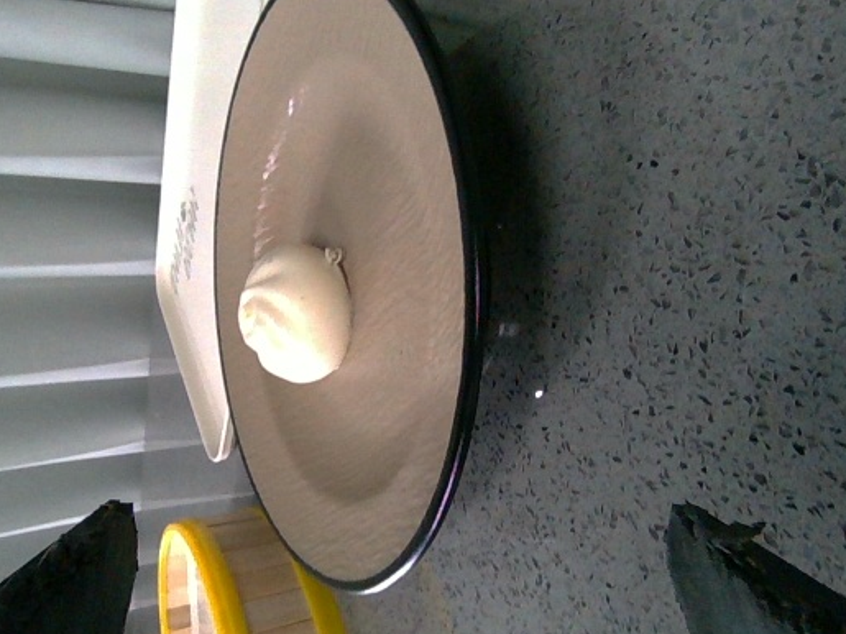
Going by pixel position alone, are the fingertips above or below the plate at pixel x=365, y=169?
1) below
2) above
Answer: 1)
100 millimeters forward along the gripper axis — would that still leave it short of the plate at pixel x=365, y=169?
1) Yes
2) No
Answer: 1)
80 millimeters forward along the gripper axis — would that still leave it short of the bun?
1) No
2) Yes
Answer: 2)
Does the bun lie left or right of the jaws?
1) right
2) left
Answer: 2)
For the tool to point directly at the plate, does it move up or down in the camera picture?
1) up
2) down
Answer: 1)
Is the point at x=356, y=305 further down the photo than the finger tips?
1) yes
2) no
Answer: 2)
